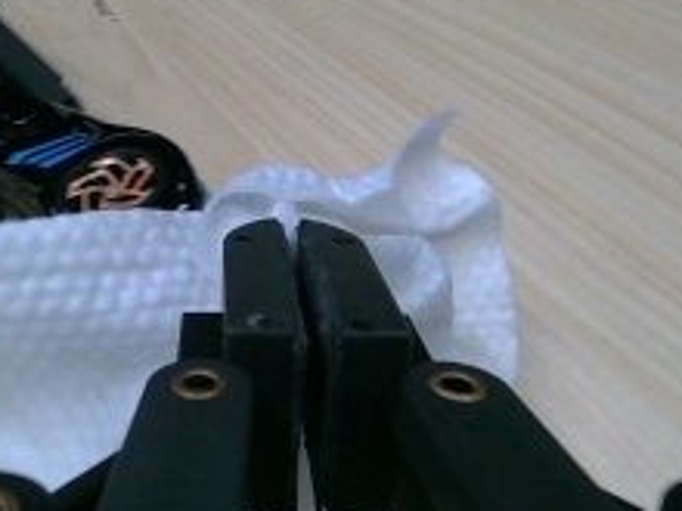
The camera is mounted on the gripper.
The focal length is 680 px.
What is the distance between the camera and the white wet wipe at (75,320), in millimeters? Just the number.
Answer:
99
Please tell me the depth of the spot at pixel (454,351) as seen from the camera. Answer in millimeters. Just the number.
Answer:
139
Looking at this photo, what's the depth of the spot at pixel (593,233), in millimeters? Just the number.
Answer:
204
Of the spot at pixel (671,209) and the spot at pixel (447,10), which one is farther from the camera?
Answer:
spot at pixel (447,10)
Measure the straight-line distance from the spot at pixel (593,233) to the white wet wipe at (75,320). Answer in millimeters. Just the number.
Answer:
153
Need depth of the spot at pixel (57,243) from the camera. Answer in millimeters. Just the number.
Answer:
98
What is the depth value of the spot at pixel (444,435), in millimeters? Just the number.
Answer:
64
How far from the camera would you say the spot at pixel (503,91) is, in millimeters? Just the number.
Answer:
250
